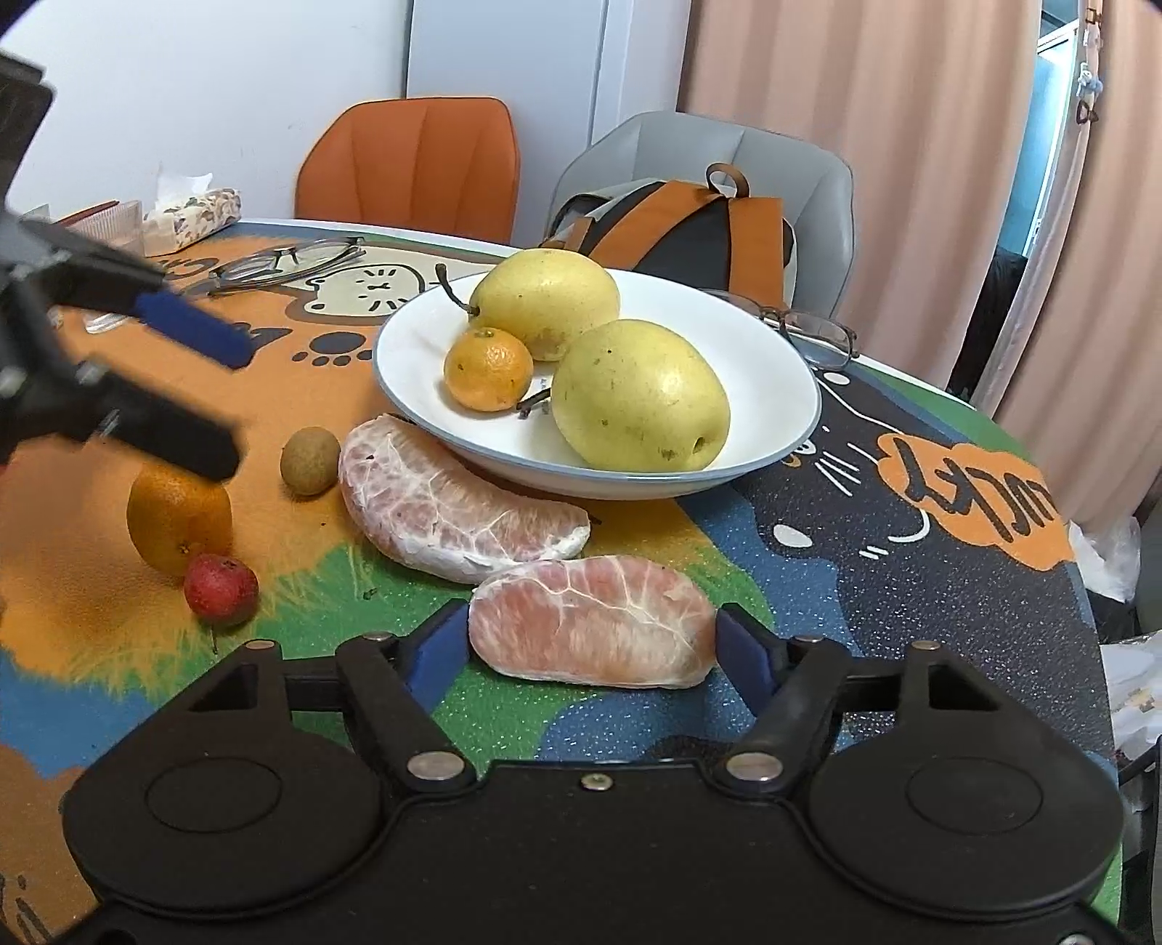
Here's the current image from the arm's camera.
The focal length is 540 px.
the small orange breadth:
4 cm
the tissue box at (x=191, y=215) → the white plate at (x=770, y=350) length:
67 cm
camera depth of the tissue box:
46 cm
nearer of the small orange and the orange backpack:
the small orange
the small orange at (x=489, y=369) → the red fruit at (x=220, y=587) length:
14 cm
